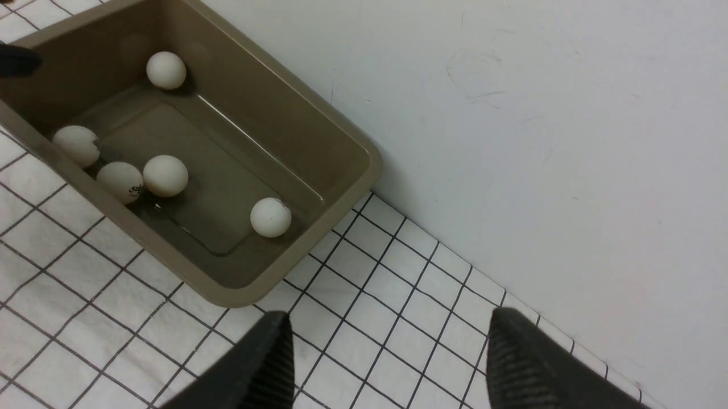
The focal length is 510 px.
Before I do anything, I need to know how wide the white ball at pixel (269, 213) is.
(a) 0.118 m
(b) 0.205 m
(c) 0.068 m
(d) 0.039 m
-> d
